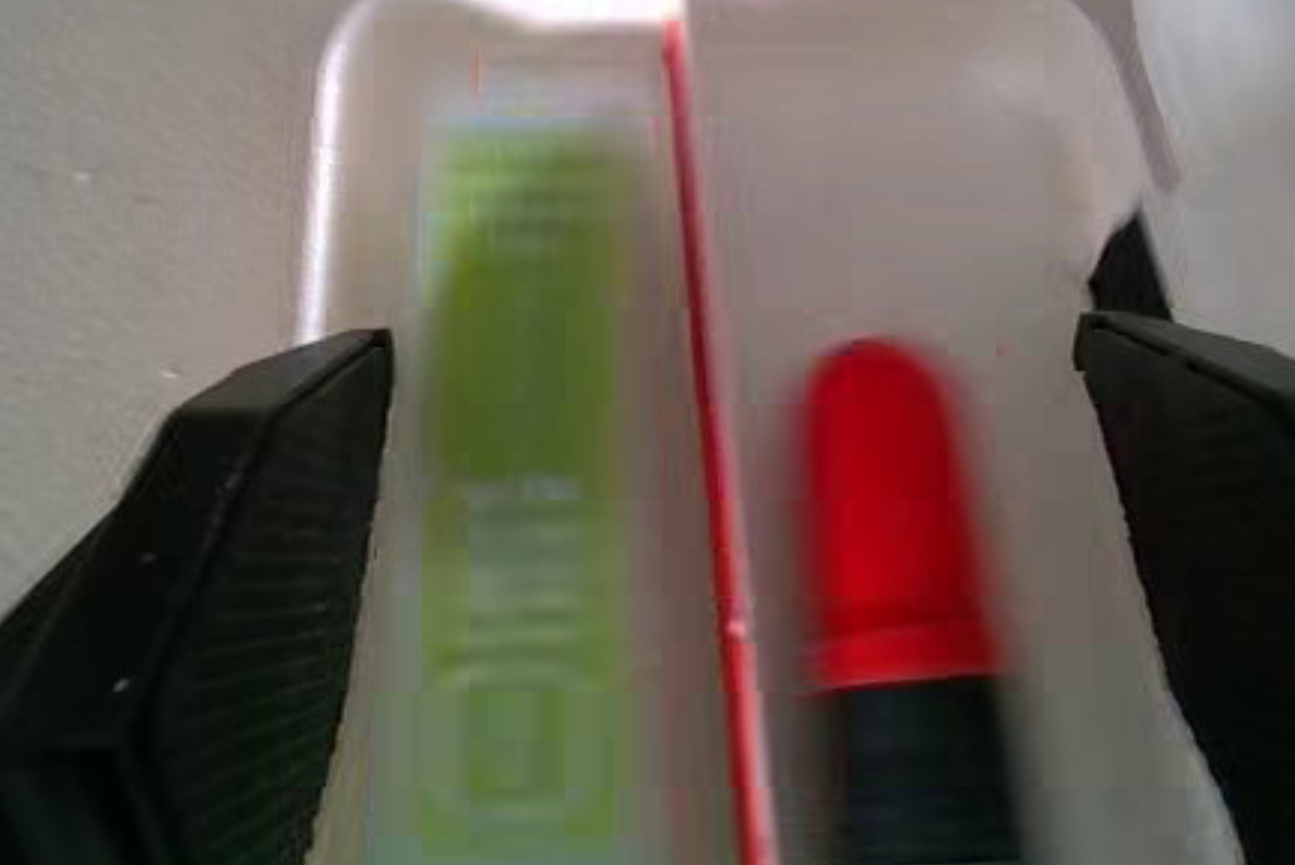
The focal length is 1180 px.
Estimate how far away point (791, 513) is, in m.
0.12
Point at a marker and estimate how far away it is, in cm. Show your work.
Pixel: (910, 662)
Edge pixels: (815, 680), (1000, 648)
Span in the image = √((1000 − 815)² + (680 − 648)²) = 188 px
Actual span ≈ 1.9 cm
Distance from the camera = focal length × actual span / span in the image = 1180 × 1.9 / 188 = 11.9 cm
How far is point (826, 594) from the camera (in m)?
0.12
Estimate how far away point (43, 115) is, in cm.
14.5
